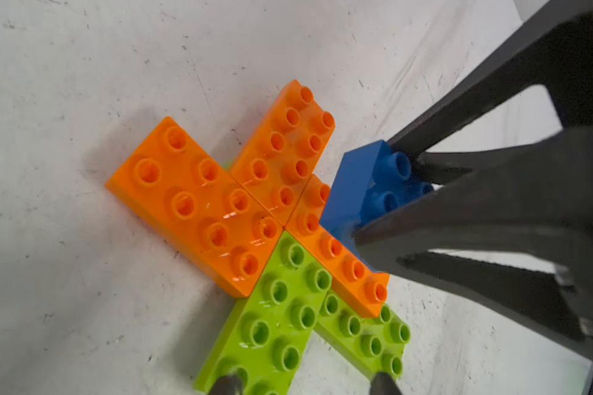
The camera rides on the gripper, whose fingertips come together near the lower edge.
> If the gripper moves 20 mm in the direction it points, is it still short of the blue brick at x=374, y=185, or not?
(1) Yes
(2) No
1
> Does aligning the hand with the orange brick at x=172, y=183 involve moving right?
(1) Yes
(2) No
2
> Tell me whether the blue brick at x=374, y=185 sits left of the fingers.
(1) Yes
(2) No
2
